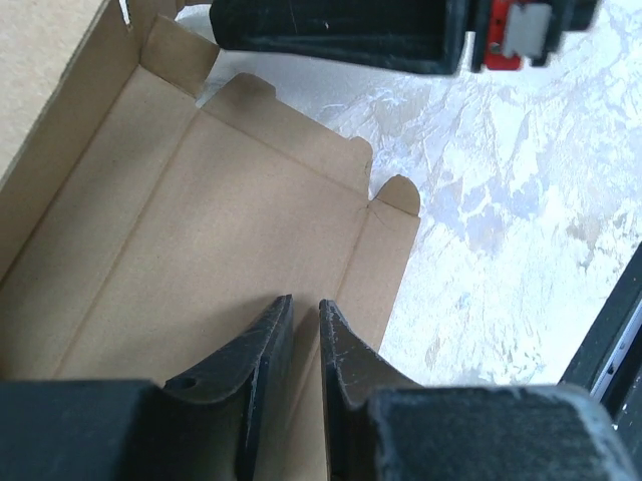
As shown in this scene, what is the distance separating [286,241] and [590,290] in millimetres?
182

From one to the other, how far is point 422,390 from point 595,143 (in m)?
0.276

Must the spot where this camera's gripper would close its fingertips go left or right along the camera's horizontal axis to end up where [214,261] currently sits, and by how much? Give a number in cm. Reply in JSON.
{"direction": "left", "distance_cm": 3.4}

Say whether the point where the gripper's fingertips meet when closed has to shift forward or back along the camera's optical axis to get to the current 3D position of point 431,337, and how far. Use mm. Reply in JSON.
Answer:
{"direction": "forward", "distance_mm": 29}

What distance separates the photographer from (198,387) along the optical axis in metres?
0.070

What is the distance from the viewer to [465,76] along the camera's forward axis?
0.209 meters

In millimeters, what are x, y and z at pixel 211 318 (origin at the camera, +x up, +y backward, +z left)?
(-27, -142, 42)

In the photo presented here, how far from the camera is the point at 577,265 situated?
221 mm

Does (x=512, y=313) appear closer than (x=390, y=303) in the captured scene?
No

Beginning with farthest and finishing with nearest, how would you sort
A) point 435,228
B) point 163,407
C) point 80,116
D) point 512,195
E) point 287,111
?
1. point 512,195
2. point 435,228
3. point 287,111
4. point 80,116
5. point 163,407

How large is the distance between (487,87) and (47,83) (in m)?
0.203

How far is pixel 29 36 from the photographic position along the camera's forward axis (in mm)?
128

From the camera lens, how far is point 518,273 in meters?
0.203

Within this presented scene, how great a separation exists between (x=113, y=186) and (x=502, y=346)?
0.604 ft

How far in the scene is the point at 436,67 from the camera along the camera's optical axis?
9.2cm

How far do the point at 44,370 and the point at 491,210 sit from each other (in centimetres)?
19.9

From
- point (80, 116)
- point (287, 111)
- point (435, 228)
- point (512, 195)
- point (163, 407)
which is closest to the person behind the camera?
point (163, 407)

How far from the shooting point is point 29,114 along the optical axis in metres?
0.119

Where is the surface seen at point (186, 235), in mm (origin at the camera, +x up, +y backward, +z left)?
(3, -142, 51)

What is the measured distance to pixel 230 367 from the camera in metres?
0.083

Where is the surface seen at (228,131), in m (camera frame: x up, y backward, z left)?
(0.044, -0.153, 0.039)

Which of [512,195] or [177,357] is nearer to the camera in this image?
[177,357]

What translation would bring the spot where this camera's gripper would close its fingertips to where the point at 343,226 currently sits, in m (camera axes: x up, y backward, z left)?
(0.032, -0.019, -0.015)

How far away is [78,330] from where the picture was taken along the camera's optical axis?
4.91 inches

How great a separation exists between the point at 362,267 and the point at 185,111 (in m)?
0.094

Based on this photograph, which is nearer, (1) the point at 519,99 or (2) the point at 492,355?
(2) the point at 492,355

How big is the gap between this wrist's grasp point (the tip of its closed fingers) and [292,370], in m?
0.025
